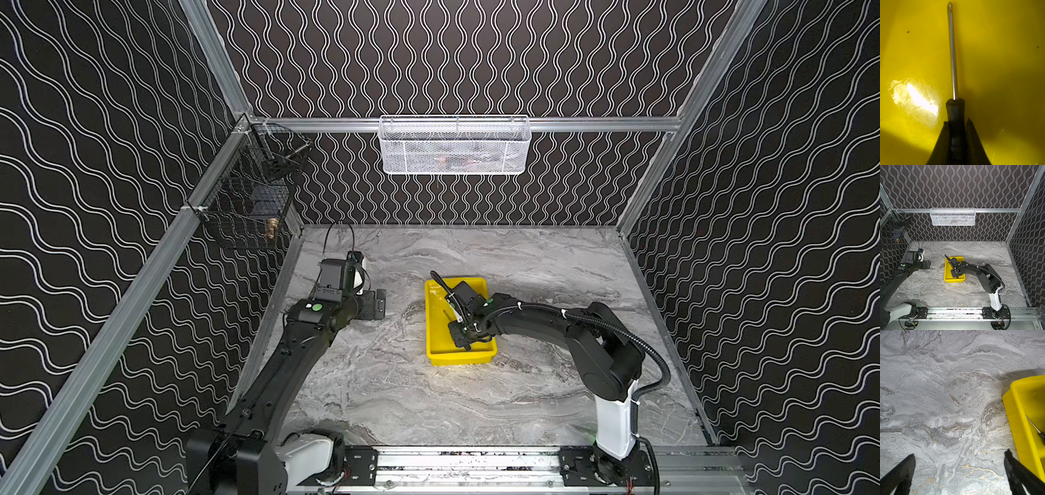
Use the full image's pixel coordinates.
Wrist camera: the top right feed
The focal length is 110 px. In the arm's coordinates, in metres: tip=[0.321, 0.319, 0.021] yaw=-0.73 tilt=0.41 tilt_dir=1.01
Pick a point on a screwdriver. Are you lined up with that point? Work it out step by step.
Screwdriver: pixel (955, 109)
Going straight down, the gripper lands at: (961, 129)
Offset right in the image ≈ -0.003 m
Offset up in the image ≈ 0.021 m
Image right, in the arm's axes = (cos(yaw), sin(yaw)) = (cos(-0.73), sin(-0.73)) = (0.745, -0.667)
Image up, in the arm's axes = (-sin(yaw), cos(yaw)) = (0.667, 0.745)
Move = offset right * image right + offset up * image up = -0.003 * (0.745, -0.667) + 0.021 * (0.667, 0.745) = (0.012, 0.018) m
Target = tip + move = (0.321, 0.319) + (0.012, 0.018) = (0.333, 0.337) m
Length of the move = sqrt(0.012^2 + 0.018^2) = 0.022 m
Lined up (within 0.02 m)? 0.022 >= 0.02, so no
